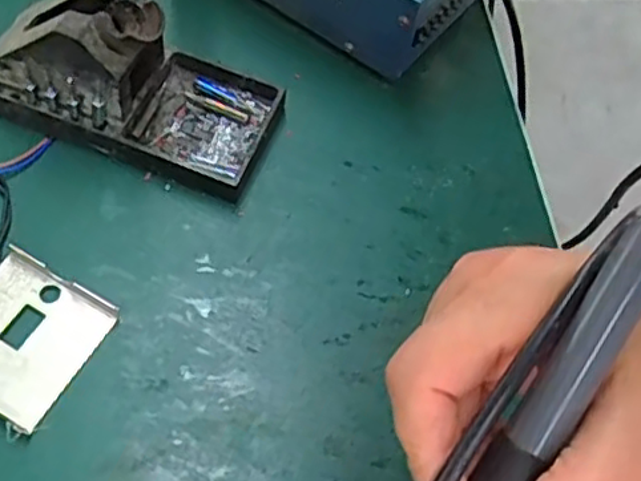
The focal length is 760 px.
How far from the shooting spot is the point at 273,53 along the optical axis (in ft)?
1.565

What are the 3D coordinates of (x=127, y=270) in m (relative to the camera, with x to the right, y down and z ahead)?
(-0.098, 0.015, 0.382)

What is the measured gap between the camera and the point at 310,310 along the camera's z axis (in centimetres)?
38.5

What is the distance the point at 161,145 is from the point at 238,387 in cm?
14.4

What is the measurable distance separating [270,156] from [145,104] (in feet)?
0.248

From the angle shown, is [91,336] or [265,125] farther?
[265,125]

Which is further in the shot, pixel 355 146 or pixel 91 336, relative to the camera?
pixel 355 146

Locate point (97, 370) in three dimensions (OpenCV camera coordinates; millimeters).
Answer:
(-104, 61, 356)

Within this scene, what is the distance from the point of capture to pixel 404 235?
414 millimetres

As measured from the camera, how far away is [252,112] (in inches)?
17.13

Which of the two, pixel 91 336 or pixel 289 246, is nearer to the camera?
pixel 91 336

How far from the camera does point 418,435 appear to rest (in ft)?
0.660

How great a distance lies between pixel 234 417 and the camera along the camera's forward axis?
35.1cm

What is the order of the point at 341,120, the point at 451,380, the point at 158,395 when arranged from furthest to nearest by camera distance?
the point at 341,120
the point at 158,395
the point at 451,380

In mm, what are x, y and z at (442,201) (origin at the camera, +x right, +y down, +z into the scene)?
(68, -22, 429)

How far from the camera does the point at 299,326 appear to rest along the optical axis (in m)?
0.380

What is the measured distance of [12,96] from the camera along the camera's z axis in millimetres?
411

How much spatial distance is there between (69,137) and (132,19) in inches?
3.01

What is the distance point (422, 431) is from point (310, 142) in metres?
0.260

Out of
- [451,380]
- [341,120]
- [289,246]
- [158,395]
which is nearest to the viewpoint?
[451,380]

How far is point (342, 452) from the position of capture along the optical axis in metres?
0.351

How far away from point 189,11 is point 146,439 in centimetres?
27.8

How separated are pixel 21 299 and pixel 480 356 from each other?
0.246 meters
